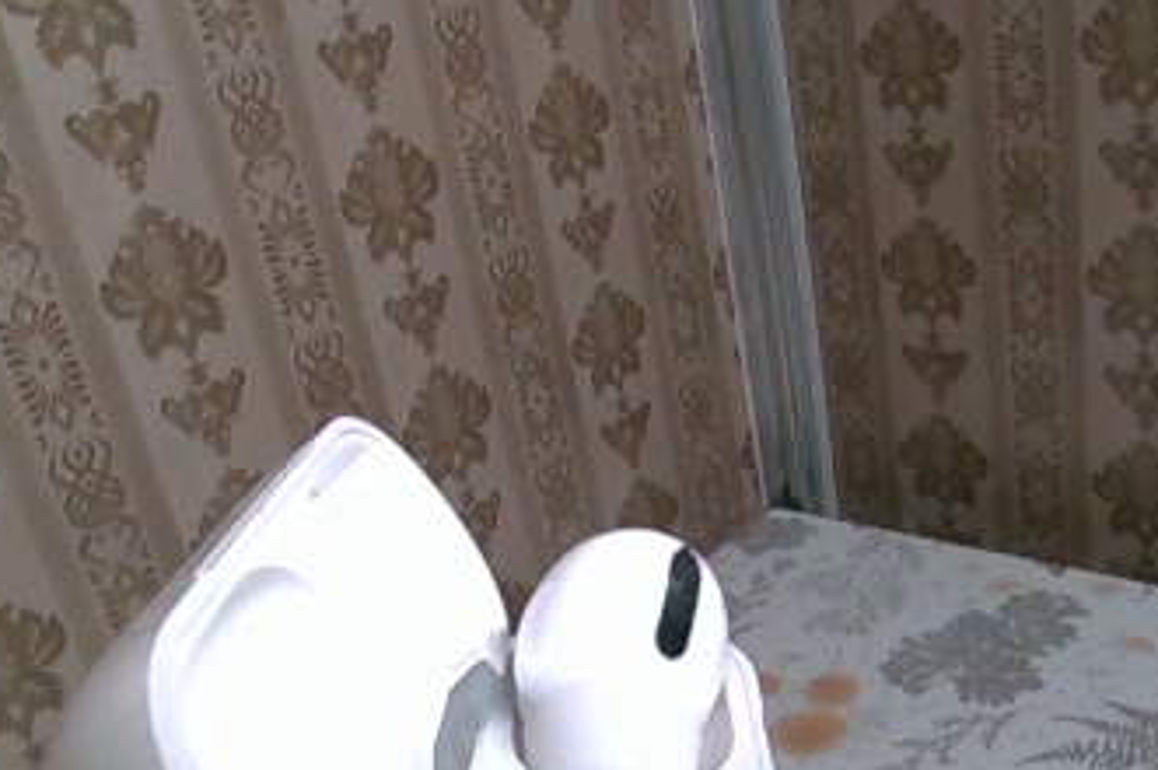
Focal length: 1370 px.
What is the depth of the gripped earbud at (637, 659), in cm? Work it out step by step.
True size: about 1.5 cm
Opposite edges: (516, 659), (722, 659)
Apparent size = 722 - 516 = 206 px
Depth = focal length * true size / apparent size = 1370 * 1.5 / 206 = 10.0 cm
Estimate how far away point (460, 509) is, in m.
0.807
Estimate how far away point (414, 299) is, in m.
0.754
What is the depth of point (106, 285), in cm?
62.6
